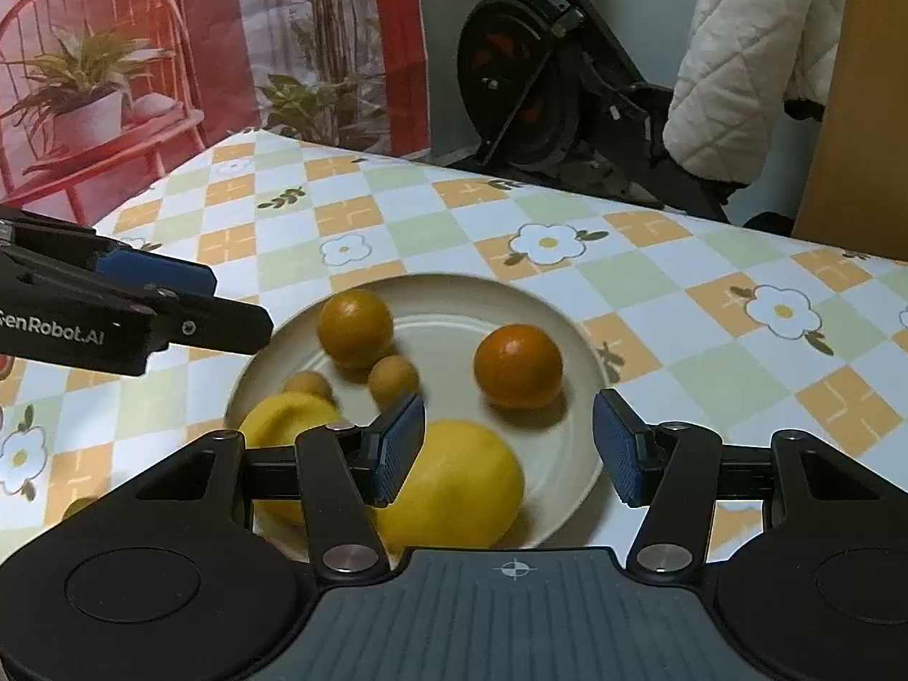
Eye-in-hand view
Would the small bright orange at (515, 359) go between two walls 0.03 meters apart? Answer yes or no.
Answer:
No
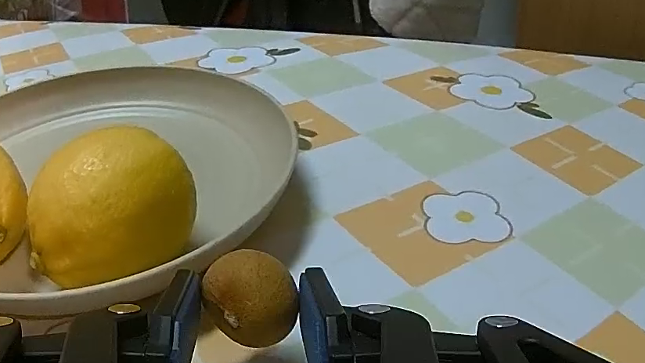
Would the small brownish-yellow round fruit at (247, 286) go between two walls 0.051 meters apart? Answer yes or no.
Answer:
Yes
